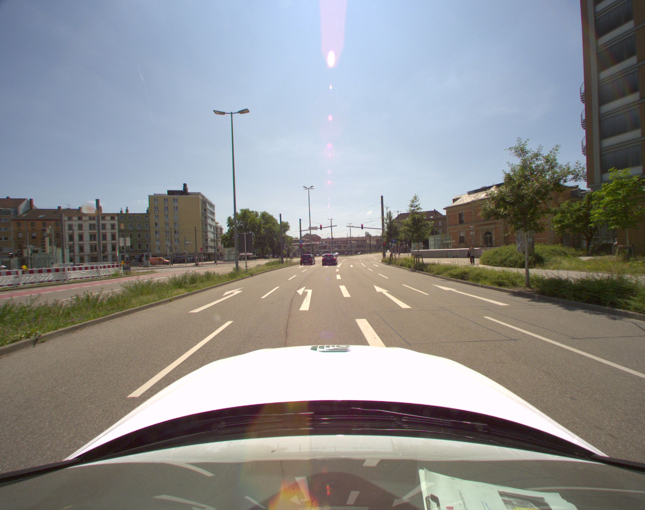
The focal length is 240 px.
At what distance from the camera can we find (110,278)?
62.5ft

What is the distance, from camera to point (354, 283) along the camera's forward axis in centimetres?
1227

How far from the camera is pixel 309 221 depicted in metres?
47.5

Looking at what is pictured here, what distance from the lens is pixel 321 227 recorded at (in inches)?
1576

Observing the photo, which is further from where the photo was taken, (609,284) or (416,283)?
(416,283)

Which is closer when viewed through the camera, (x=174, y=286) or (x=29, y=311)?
(x=29, y=311)

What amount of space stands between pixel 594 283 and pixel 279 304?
8858 mm

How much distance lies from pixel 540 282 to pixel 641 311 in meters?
2.66

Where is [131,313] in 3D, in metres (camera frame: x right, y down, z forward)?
(-5.30, 1.60, 6.54)

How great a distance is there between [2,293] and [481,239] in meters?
61.0

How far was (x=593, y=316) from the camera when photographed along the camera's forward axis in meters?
5.49

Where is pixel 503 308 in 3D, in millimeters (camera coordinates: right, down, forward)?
(4712, 1455, 6435)

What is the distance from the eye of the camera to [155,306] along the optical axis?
7.43m

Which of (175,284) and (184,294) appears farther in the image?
(175,284)

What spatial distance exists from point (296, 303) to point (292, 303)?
0.53ft

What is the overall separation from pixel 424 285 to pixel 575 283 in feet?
16.5

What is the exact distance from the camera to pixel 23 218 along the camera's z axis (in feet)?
243

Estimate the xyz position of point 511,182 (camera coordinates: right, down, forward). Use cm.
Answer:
(684, -258, 893)

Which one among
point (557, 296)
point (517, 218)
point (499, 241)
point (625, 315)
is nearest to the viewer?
point (625, 315)

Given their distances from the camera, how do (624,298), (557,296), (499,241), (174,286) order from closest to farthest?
(624,298), (557,296), (174,286), (499,241)

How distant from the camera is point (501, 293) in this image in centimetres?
882

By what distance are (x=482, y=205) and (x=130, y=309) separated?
1292 cm

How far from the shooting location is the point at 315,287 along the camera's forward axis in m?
11.0
